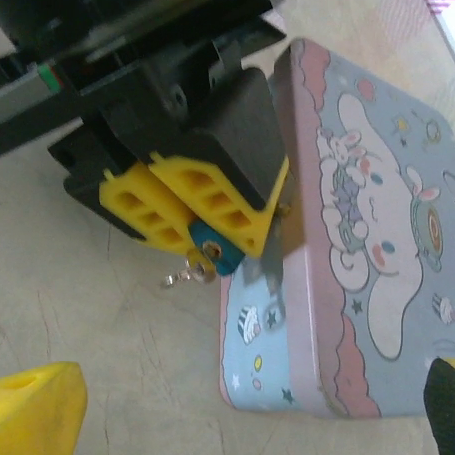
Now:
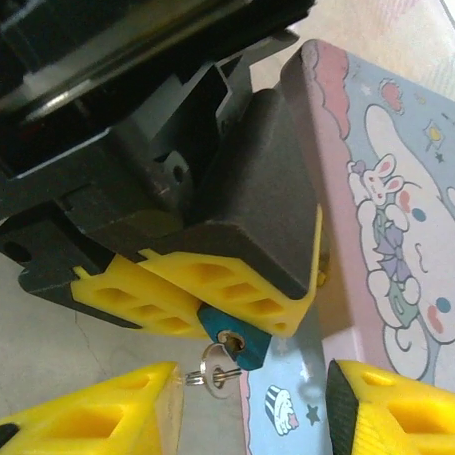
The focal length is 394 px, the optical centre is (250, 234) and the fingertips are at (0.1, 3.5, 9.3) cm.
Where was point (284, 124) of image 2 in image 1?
[264, 86]
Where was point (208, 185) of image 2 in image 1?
[198, 113]
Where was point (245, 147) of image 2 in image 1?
[228, 95]
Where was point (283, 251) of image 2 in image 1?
[249, 169]
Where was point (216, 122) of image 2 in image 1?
[208, 76]
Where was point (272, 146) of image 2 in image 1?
[251, 96]
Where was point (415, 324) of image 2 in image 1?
[359, 253]
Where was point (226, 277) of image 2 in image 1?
[209, 186]
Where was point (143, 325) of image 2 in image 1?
[147, 236]
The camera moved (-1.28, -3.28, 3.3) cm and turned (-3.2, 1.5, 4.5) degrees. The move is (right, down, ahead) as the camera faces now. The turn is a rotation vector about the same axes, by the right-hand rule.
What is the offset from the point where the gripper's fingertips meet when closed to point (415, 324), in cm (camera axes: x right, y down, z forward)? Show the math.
In image 1: (359, 253)
Lens distortion: small
Without the rotation = (359, 253) rotated by (3.2, -1.5, -4.5) degrees = (348, 223)
Shift in y = 223 - 324 = -101 px
Pixels from centre = 223 - 234 = -11 px
Depth = (focal length · move down - pixels from centre · move ahead) / shift = (394 · (-3.28) - (-11) · 3.3) / (-101) = (-1292.32 - (-36.3)) / (-101) = -1256.02 / (-101) = 12.4 cm
Right of the camera = (x - centre x) · depth / focal length = (415 - 250) · 12.4 / 394 = 5.2 cm
Down from the camera = (y - centre y) · depth / focal length = (324 - 234) · 12.4 / 394 = 2.8 cm
Offset = (right, down, depth) - fingertips = (5.2, 2.8, 12.4) - (0.1, 3.5, 9.3) = (5.1, -0.7, 3.1) cm
Would closing now pinch that exact spot? no
